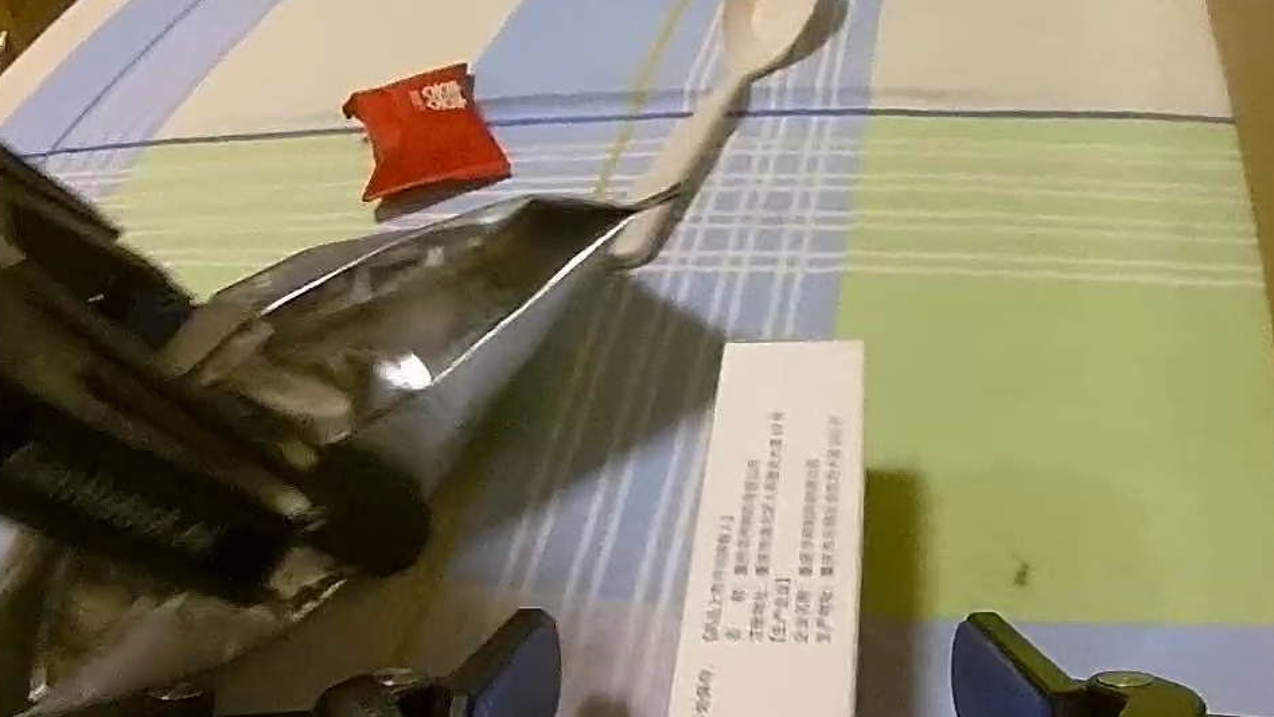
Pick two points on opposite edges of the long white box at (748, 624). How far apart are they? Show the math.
Physical size ≈ 2.2 cm
Opposite edges: (681, 620), (858, 631)
Size in the image = √((858 - 681)² + (631 - 620)²) = 177 px
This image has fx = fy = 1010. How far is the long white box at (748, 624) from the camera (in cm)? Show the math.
Depth = focal length × physical size / size in the image = 1010 × 2.2 / 177 = 12.6 cm
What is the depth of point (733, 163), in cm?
29.3
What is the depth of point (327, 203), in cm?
30.8
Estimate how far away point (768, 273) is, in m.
0.258
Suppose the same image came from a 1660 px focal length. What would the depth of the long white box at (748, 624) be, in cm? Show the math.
Depth = focal length × physical size / size in the image = 1660 × 2.2 / 177 = 20.6 cm
